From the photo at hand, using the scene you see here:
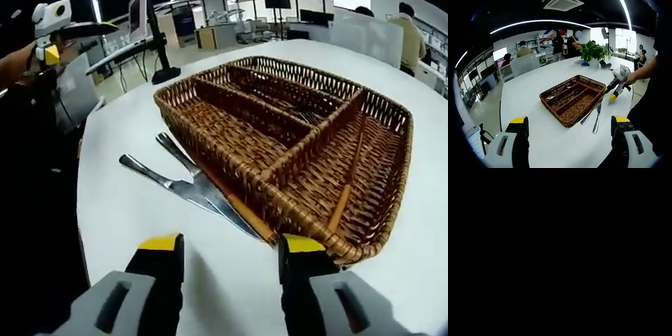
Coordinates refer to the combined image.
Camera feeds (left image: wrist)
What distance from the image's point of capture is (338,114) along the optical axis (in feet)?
0.528

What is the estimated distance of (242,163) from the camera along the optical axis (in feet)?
0.426

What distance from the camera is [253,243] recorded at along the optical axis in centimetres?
13.8

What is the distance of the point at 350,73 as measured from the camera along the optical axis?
0.355 metres

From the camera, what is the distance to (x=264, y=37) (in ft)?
13.582

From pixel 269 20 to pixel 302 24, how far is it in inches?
73.06

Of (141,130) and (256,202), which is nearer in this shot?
(256,202)

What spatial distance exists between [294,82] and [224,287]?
268 mm

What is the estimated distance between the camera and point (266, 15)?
159.16 inches

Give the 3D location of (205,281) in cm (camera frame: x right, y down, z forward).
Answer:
(-1.6, 9.3, 12.1)

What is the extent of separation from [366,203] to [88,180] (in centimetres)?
38.0

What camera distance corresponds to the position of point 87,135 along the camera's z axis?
34.8cm

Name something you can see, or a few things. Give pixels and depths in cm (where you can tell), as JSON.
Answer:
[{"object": "knife", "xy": [203, 187], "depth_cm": 18.3}, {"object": "tray", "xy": [385, 109]}]

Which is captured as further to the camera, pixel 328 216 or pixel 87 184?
pixel 87 184

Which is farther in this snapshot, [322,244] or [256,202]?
[256,202]

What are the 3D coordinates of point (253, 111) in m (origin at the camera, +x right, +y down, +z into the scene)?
(0.037, -0.072, 0.215)

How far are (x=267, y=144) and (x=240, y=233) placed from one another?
0.112 m

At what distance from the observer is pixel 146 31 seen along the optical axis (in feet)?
1.404
